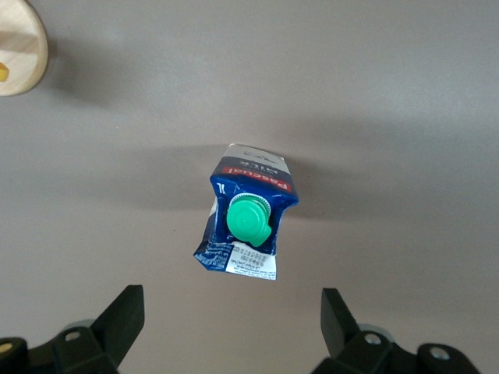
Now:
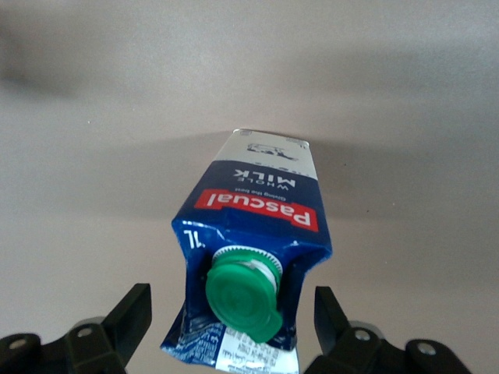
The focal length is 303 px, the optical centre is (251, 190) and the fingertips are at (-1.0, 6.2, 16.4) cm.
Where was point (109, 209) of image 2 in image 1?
[121, 198]
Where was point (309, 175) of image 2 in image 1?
[285, 171]
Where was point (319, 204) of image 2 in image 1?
[291, 183]
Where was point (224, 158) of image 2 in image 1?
[231, 155]
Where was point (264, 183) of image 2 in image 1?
[259, 169]
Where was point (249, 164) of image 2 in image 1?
[248, 160]
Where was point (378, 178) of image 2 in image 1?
[331, 189]
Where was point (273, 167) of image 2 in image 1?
[262, 163]
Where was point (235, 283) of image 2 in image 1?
[245, 210]
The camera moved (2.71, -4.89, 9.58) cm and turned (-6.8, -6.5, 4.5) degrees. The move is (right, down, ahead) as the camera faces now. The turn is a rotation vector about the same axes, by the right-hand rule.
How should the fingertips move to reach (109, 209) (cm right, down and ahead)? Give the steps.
In image 1: (121, 198)
Lens distortion: small
Without the rotation = (121, 198) rotated by (6.8, 6.5, -4.5) degrees = (159, 171)
Parallax in x = 159 - 109 = 50 px
Pixels from centre = 159 - 251 = -92 px
Depth = (focal length · move right - pixels from centre · move ahead) / parallax = (303 · 2.71 - (-92) · 9.58) / 50 = (821.13 - (-881.36)) / 50 = 1702.49 / 50 = 34.0 cm
Right of the camera ≈ -16.1 cm
Down from the camera ≈ 2.1 cm
From the fingertips = (right, down, depth) - fingertips = (-16.1, 2.1, 34.0) - (-1.0, 6.2, 16.4) = (-15.1, -4.1, 17.6) cm
Between the fingers? no
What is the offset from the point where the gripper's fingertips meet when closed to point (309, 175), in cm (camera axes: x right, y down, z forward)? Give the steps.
In image 1: (285, 171)
Lens distortion: small
Without the rotation = (285, 171) rotated by (6.8, 6.5, -4.5) degrees = (318, 130)
Parallax in y = 130 - 175 = -45 px
Pixels from centre = 130 - 190 = -60 px
Depth = (focal length · move down - pixels from centre · move ahead) / parallax = (303 · (-4.89) - (-60) · 9.58) / (-45) = (-1481.67 - (-574.8)) / (-45) = -906.87 / (-45) = 20.2 cm
Right of the camera = (x - centre x) · depth / focal length = (309 - 251) · 20.2 / 303 = 3.9 cm
Down from the camera = (y - centre y) · depth / focal length = (175 - 190) · 20.2 / 303 = -1.0 cm
From the fingertips = (right, down, depth) - fingertips = (3.9, -1.0, 20.2) - (-1.0, 6.2, 16.4) = (4.9, -7.2, 3.8) cm
Between the fingers? no
